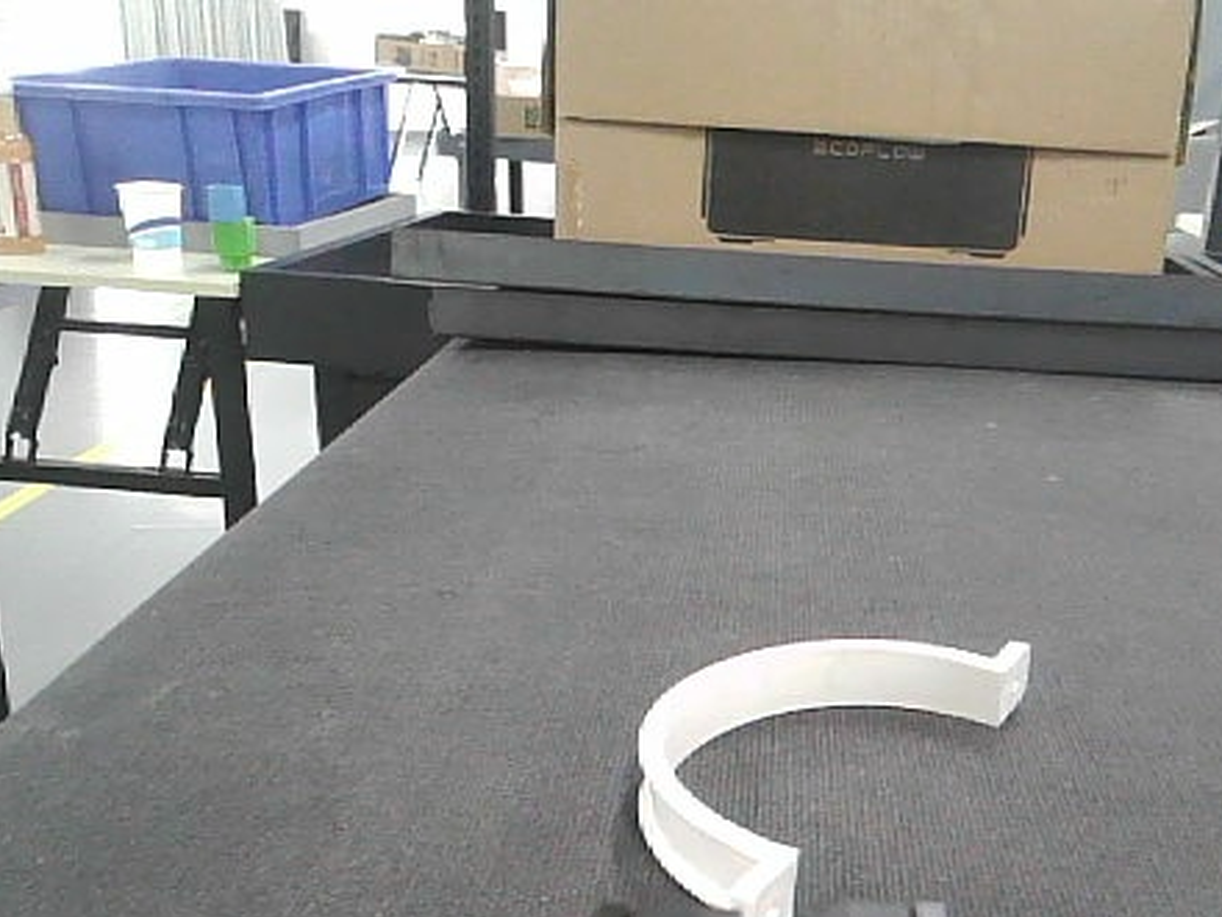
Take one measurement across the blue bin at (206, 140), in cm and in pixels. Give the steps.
True size ≈ 45.2 cm
Endpoints: (24, 132), (390, 149)
Apparent size = sqrt((390 - 24)^2 + (149 - 132)^2) = 366 px
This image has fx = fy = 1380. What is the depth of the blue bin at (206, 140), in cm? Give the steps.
Depth = focal length * true size / apparent size = 1380 * 45.2 / 366 = 170.4 cm
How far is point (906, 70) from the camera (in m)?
1.007
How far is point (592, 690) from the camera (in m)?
0.513
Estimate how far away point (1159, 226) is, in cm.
104.8
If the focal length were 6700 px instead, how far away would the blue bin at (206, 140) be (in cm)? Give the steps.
Depth = focal length * true size / apparent size = 6700 * 45.2 / 366 = 827.4 cm
